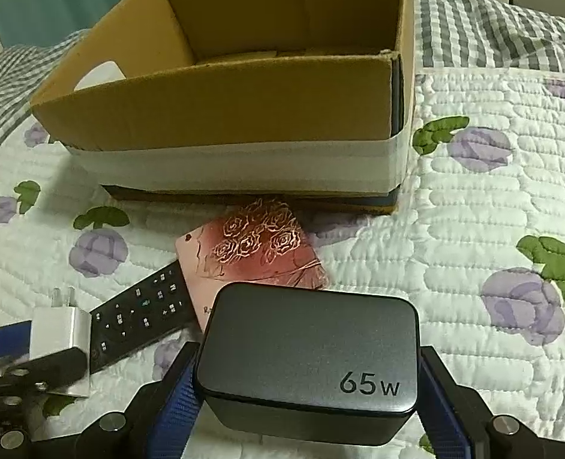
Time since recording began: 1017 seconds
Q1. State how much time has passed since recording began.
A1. 1017 seconds have passed since recording began.

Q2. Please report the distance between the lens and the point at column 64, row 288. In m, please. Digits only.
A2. 0.228

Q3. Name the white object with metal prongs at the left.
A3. A plug-in charger

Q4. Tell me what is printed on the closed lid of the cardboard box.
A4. The cardboard box is open at the top, with no closed lid to read.

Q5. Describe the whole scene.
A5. A gripper holds a dark grey power adapter over a bed or similar surface covered with a white quilt patterned with purple flowers and green leaves. Behind it is an open cardboard box, and nearby lie a pink item with a rose design, a dark strip with small light marks and a white plug adapter.

